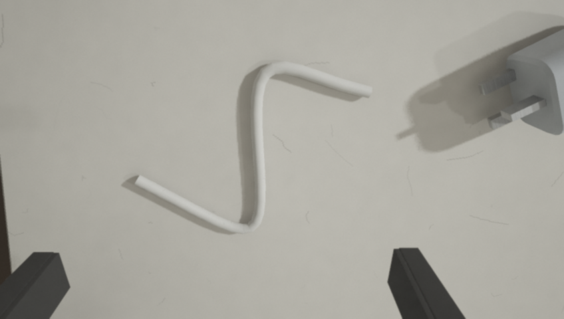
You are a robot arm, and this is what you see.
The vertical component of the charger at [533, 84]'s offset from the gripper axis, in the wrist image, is 24 millimetres up.
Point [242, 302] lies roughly 171 millimetres from the fingertips.
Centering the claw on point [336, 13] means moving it 45 millimetres right and 56 millimetres up.
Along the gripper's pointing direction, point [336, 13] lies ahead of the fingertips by 116 millimetres.
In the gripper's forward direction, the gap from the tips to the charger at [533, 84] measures 96 millimetres.
